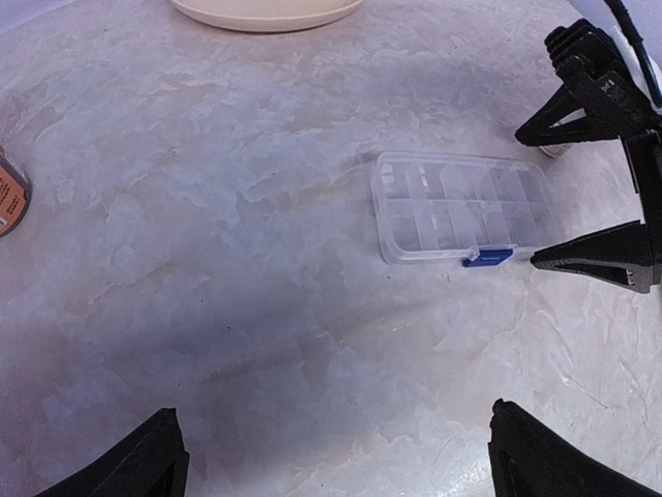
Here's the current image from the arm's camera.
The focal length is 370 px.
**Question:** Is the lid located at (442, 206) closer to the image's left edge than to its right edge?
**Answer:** no

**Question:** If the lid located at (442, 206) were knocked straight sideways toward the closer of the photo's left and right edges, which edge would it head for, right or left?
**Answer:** right

